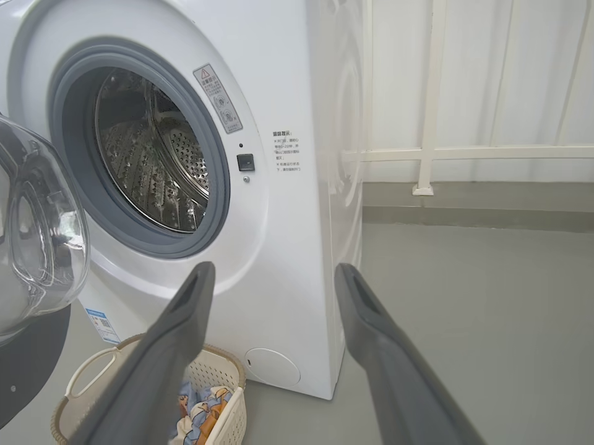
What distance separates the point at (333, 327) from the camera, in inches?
19.7 inches.

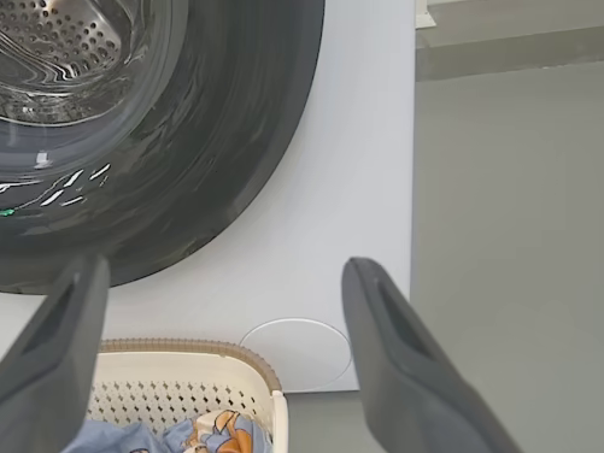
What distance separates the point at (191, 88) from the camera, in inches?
15.9 inches.

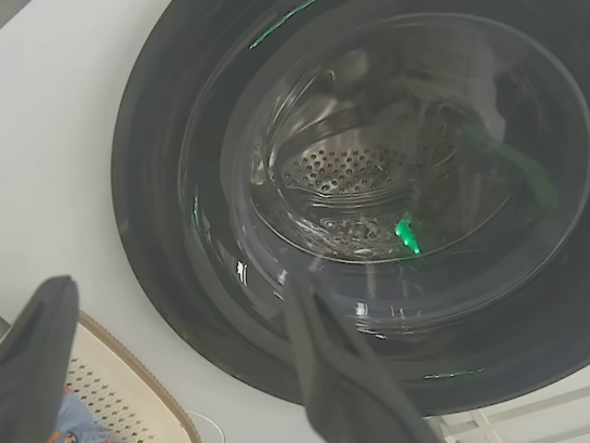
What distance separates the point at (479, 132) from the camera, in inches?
19.3 inches.

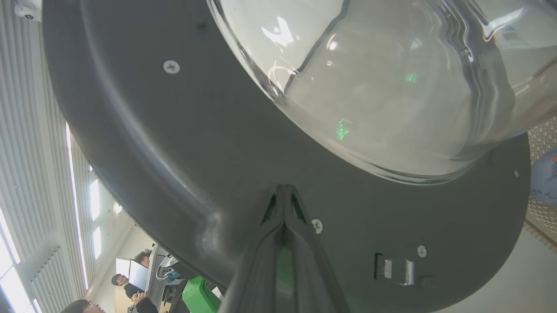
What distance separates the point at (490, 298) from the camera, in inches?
15.5 inches.

